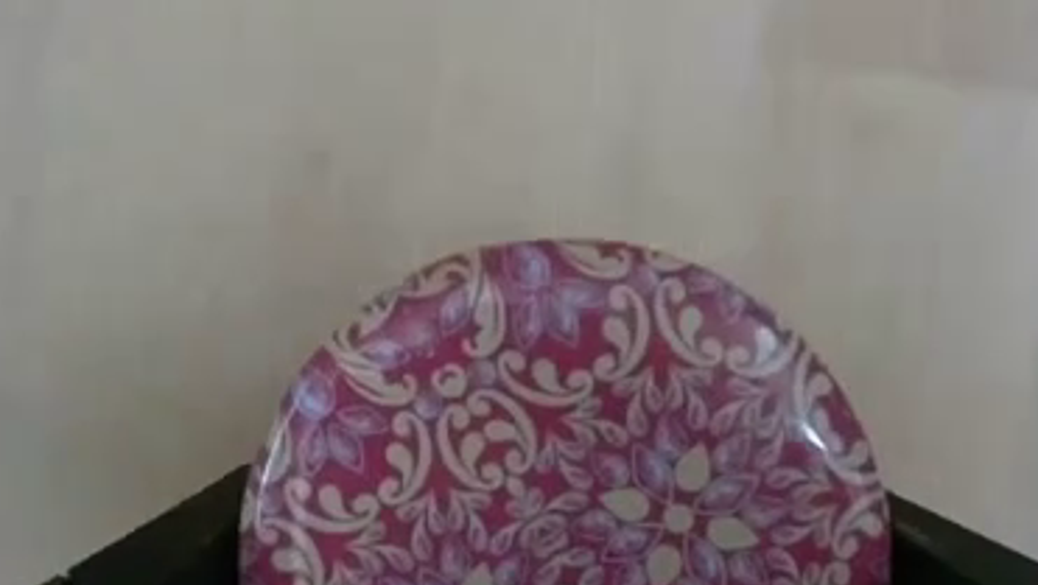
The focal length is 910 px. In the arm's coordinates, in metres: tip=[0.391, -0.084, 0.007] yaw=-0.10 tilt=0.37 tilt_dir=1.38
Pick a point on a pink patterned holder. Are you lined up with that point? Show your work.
Pink patterned holder: at (566, 536)
Spot straight below the gripper: (539, 510)
Gap right in the image ≈ -0.001 m
Gap up in the image ≈ 0.002 m
Image right, in the arm's axes = (cos(yaw), sin(yaw)) = (cos(-0.10), sin(-0.10)) = (0.995, -0.100)
Image up, in the arm's axes = (-sin(yaw), cos(yaw)) = (0.100, 0.995)
Move = gap right × image right + gap up × image up = -0.001 × (0.995, -0.100) + 0.002 × (0.100, 0.995) = (-0.001, 0.002) m
Goal = tip + move = (0.391, -0.084) + (-0.001, 0.002) = (0.390, -0.082) m
Distance to move = √((-0.001)² + 0.002²) = 0.002 m
Lined up (within 0.02 m)? 0.002 < 0.02, so yes
